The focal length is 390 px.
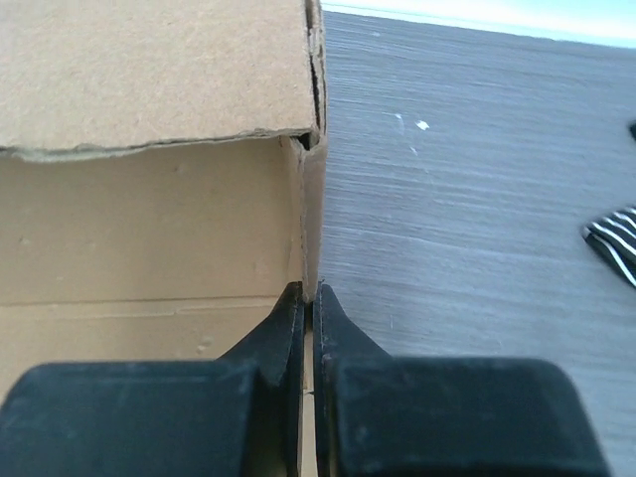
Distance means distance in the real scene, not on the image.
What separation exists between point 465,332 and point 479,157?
13.0 cm

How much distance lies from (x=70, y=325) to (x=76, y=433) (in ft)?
0.815

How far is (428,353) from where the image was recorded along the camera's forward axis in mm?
240

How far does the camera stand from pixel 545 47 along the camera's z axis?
0.323 m

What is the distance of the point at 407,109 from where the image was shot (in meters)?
0.301

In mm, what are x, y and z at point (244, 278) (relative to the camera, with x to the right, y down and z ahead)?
(-40, 21, 229)

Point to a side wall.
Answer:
[311,219]

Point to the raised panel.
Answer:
[149,70]

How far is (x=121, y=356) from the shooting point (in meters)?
0.235

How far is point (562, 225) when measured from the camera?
0.884ft

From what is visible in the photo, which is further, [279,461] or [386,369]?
[279,461]

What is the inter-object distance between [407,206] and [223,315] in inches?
5.68

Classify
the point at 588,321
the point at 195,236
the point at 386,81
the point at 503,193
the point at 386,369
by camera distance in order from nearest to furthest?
the point at 386,369
the point at 195,236
the point at 588,321
the point at 503,193
the point at 386,81

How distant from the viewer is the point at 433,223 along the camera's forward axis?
26.9cm

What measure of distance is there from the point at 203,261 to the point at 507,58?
292 millimetres

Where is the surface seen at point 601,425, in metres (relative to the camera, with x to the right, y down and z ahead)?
(0.169, 0.107, 0.226)

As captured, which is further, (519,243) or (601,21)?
(601,21)

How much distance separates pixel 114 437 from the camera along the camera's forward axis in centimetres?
3.1

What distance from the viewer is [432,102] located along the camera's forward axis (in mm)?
303
